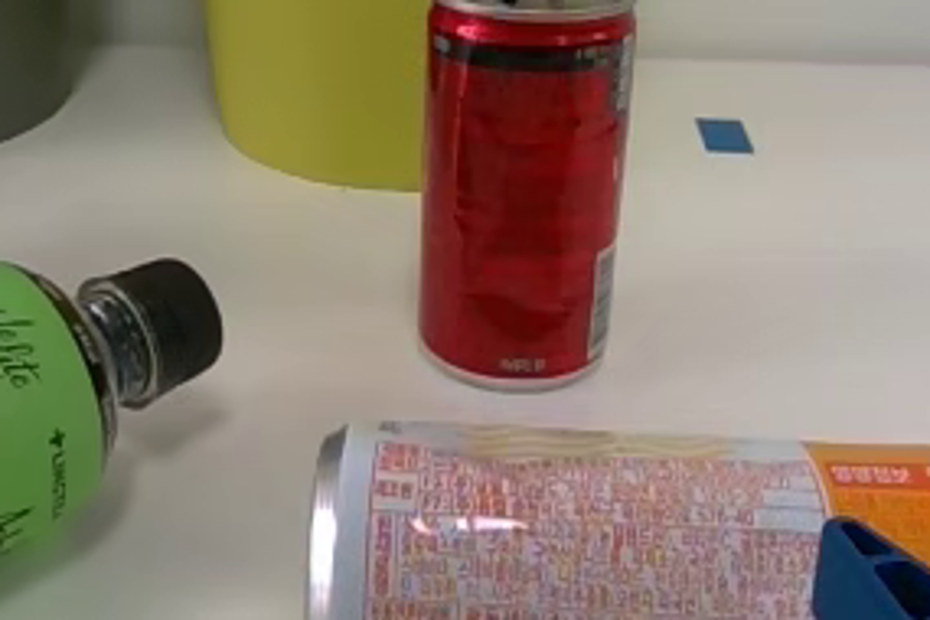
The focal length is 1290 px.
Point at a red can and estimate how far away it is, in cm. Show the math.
Pixel: (530, 99)
Opposite edges: (424, 171), (620, 177)
Apparent span = sqrt((620 - 424)^2 + (177 - 171)^2) = 196 px
Physical span ≈ 5.0 cm
Depth = focal length * physical span / apparent span = 1290 * 5.0 / 196 = 32.9 cm
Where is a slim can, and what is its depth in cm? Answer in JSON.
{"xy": [419, 569], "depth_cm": 21.3}
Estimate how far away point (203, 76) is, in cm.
58.7
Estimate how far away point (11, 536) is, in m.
0.255
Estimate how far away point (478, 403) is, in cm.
33.7
